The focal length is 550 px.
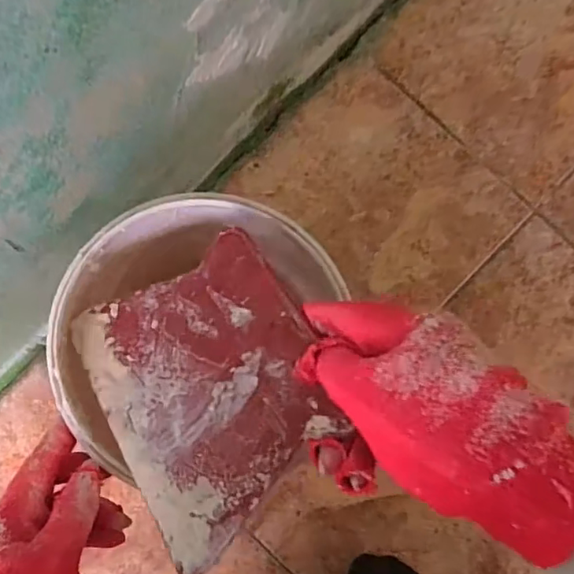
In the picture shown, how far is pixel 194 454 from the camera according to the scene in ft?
0.894

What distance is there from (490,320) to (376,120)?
21.8 centimetres

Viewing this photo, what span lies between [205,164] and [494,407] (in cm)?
35.6

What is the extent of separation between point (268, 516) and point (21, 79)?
15.41 inches

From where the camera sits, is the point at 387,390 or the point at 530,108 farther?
the point at 530,108

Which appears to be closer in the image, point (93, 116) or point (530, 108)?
point (93, 116)

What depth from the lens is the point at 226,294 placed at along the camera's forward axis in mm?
304

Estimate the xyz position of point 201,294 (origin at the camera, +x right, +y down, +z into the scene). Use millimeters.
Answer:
(-49, 6, 309)

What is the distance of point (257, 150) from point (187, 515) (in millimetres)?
384

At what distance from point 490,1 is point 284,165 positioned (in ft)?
0.822

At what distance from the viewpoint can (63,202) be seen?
0.339 m

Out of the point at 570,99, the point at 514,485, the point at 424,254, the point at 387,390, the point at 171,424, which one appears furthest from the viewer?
the point at 570,99

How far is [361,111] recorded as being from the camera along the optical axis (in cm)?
57.9

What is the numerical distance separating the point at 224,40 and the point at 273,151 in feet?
0.618

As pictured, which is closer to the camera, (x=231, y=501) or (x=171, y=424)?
(x=231, y=501)

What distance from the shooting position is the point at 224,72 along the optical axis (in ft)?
1.338

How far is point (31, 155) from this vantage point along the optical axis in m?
0.283

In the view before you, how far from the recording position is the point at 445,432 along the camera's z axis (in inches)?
8.33

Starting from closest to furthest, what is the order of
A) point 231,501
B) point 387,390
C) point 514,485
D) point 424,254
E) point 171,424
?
point 514,485 < point 387,390 < point 231,501 < point 171,424 < point 424,254

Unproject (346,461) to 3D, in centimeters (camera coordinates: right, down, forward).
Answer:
(2.7, 8.2, 24.9)

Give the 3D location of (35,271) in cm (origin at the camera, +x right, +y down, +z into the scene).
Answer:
(-17.6, -1.0, 36.8)

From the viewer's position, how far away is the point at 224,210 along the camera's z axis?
35.0cm

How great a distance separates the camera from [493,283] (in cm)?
55.3
